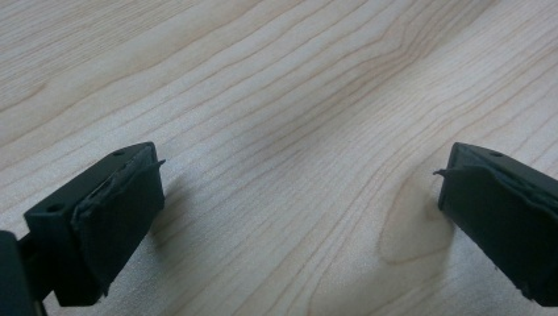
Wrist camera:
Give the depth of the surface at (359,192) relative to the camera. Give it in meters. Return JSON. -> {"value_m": 0.104}
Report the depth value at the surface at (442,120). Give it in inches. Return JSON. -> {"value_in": 4.5}
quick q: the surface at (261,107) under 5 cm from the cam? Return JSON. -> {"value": false}
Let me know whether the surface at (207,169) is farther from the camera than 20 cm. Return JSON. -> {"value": false}
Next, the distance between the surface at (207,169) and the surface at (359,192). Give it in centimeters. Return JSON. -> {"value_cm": 5.7}
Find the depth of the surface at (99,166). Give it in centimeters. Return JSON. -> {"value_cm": 7.2}
